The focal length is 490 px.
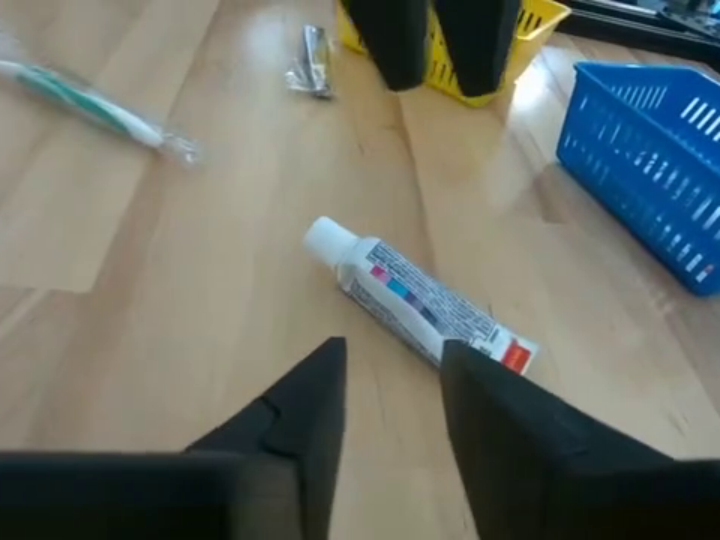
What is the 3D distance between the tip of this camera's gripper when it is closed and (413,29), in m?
0.075

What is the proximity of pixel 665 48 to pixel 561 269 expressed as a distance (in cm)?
45.4

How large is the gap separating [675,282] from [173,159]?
0.265 metres

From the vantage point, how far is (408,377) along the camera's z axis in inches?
7.10

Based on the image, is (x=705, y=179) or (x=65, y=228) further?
(x=705, y=179)

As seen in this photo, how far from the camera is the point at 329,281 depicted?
205 millimetres

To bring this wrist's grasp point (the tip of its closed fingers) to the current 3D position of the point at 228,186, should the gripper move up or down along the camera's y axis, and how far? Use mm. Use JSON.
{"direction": "up", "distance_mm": 59}

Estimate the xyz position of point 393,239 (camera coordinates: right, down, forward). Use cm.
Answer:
(1.6, -1.4, 23.2)

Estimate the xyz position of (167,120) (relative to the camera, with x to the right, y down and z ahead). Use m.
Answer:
(-0.104, -0.080, 0.261)

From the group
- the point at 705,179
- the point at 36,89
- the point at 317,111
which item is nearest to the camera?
the point at 705,179

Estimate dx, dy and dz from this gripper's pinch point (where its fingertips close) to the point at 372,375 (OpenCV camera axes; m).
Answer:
(-0.005, 0.019, 0.069)

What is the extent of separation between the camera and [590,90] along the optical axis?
276mm

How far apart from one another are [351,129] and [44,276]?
182 millimetres

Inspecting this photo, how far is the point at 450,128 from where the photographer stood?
0.319 m

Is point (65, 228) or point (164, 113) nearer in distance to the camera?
point (65, 228)

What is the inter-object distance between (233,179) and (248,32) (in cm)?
17.9

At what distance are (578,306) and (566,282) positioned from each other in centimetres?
1.5

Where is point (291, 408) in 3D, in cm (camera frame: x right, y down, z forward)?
(-1.0, 2.0, 7.1)

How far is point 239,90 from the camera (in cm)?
29.7

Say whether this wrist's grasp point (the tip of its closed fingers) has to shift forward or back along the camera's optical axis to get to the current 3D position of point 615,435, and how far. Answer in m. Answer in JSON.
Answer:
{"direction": "back", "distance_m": 0.045}

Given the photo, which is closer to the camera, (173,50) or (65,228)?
(65,228)

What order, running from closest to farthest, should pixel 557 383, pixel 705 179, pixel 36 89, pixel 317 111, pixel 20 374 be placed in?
1. pixel 20 374
2. pixel 557 383
3. pixel 705 179
4. pixel 36 89
5. pixel 317 111

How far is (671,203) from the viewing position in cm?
24.7

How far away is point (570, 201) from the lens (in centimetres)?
28.8

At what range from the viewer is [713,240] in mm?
231

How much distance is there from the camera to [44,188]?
208 millimetres

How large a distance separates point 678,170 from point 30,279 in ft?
0.948
